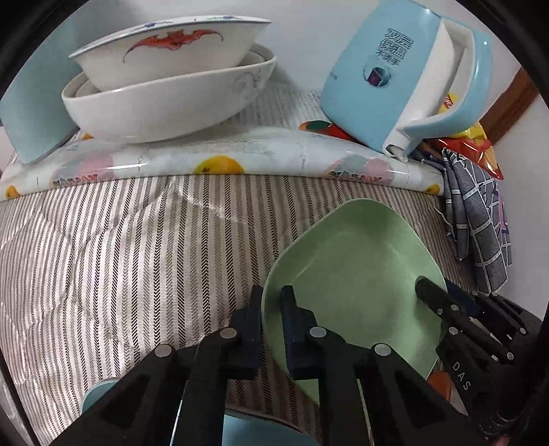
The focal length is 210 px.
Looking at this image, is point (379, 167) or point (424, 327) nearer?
point (424, 327)

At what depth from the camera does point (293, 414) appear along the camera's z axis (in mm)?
101

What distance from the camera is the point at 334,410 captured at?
41 millimetres

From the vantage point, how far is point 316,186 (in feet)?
0.568

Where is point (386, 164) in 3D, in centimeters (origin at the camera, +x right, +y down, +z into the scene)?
(11.2, -7.1, 17.3)

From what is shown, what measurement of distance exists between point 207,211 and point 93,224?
0.094m

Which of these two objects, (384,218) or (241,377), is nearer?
(241,377)

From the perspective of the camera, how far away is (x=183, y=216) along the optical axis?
138mm

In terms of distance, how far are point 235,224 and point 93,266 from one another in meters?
0.110

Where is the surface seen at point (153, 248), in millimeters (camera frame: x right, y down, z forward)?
(-78, 7, 124)

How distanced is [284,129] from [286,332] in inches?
6.70

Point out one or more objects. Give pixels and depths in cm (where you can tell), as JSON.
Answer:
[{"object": "striped bench", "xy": [120, 247], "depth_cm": 11.8}, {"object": "white bowl", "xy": [165, 51]}, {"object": "kettle", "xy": [384, 72]}, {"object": "white mat", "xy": [220, 161], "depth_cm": 14.1}, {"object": "green plate", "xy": [353, 274], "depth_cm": 14.8}]

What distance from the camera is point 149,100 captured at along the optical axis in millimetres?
84

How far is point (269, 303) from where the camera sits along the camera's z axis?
0.111 metres

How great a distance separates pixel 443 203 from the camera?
223mm

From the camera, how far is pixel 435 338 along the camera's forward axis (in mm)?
119

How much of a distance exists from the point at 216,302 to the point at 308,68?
32.4cm
